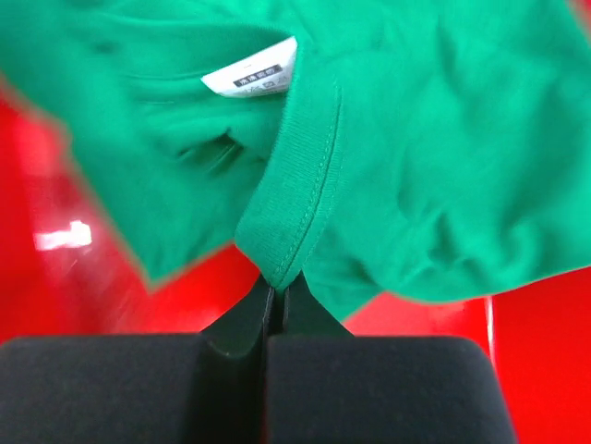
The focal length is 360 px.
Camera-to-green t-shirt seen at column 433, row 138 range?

21.1cm.

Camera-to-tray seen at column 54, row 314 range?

15.9cm.

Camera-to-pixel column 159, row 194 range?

17.4cm.

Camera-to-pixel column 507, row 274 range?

21.7cm.

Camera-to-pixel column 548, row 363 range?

22.0cm.

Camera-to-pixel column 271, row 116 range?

17.7cm.

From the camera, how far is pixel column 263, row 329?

8.3cm.

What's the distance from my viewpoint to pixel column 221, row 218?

18.4cm.

